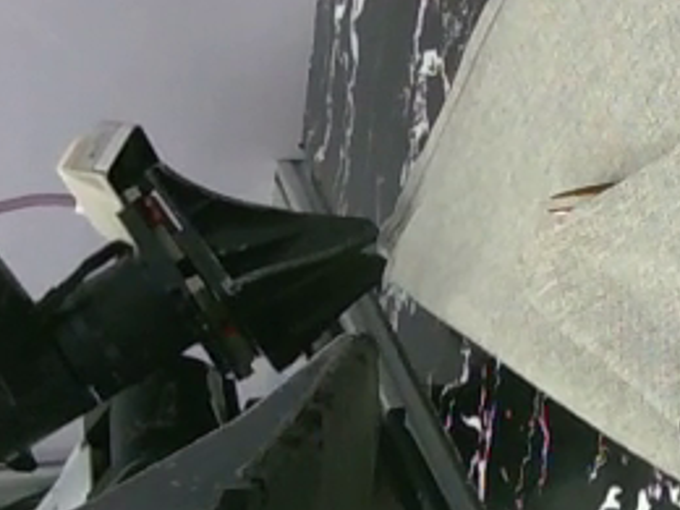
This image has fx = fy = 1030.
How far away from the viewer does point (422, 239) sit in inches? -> 20.2
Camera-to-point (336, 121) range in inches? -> 27.1
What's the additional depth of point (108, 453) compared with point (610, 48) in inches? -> 8.9
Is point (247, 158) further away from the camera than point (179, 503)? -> Yes.
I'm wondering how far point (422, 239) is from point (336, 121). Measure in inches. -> 7.8
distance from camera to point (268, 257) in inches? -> 20.8
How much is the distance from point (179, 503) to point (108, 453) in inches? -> 19.2
